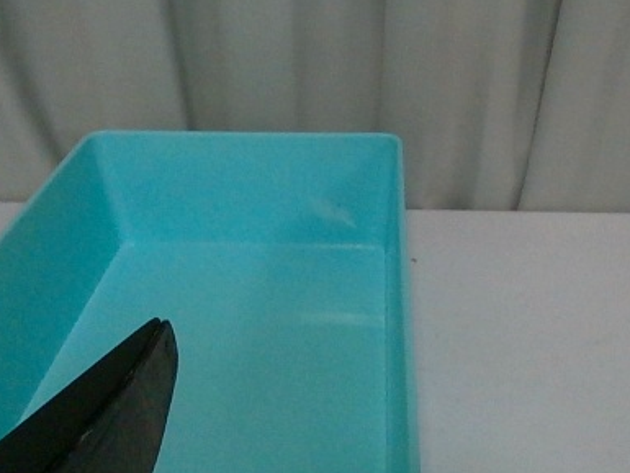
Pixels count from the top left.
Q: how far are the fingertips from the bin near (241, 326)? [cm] 38 centimetres
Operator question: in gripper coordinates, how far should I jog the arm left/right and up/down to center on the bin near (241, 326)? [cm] left by 10 centimetres, down by 25 centimetres
